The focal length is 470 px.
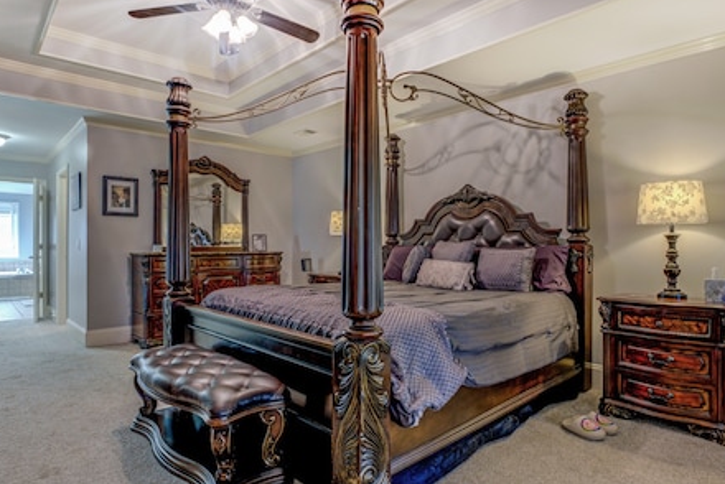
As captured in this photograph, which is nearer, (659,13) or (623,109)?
(659,13)

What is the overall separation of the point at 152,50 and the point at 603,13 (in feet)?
12.8

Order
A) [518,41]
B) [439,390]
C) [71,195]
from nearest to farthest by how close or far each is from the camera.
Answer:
[439,390] < [518,41] < [71,195]

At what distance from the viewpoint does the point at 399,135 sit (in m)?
5.23

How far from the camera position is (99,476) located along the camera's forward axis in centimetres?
231

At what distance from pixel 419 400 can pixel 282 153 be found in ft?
18.0

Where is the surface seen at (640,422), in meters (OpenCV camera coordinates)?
(1.77, 1.15, 2.86)

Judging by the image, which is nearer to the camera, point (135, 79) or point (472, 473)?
point (472, 473)

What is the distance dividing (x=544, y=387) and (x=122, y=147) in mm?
5158

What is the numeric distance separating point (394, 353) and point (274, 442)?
735mm

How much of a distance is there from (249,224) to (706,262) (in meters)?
5.27

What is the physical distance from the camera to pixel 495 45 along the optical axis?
327cm

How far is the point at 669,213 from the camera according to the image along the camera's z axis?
9.40ft

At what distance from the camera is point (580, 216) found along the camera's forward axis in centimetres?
346

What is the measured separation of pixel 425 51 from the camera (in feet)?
12.3

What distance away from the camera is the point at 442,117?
481 cm

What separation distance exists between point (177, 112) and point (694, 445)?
12.3ft

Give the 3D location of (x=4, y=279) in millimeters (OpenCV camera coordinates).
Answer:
(-7529, 802, 10248)

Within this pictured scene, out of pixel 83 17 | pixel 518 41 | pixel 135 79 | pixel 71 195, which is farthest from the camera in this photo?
pixel 71 195

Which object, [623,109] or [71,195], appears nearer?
[623,109]

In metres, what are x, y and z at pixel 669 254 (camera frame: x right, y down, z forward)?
(2.00, 0.08, 2.96)

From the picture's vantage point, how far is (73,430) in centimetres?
290

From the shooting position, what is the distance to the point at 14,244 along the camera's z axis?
1214 cm
